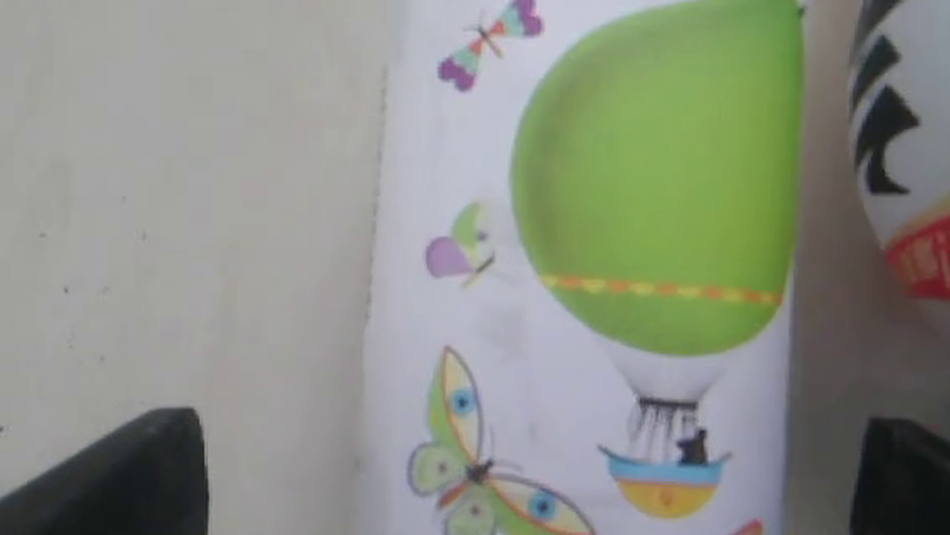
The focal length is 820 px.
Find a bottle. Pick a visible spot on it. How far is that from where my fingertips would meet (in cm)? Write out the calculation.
Where the fingertips would meet: at (544, 472), depth ≈ 12.0 cm
Bottle: at (587, 247), depth ≈ 10.2 cm
Ahead = object depth - fingertip depth = 10.2 - 12.0 = -1.8 cm
Right of the fingertips ≈ 0.5 cm
Down from the fingertips ≈ -3.2 cm
Total distance = sqrt(ahead^2 + right^2 + down^2) = sqrt((-1.8)^2 + 0.5^2 + (-3.2)^2) = 3.7 cm
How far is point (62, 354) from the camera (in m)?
0.175
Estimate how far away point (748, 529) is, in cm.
10.3
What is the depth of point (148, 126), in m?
0.175
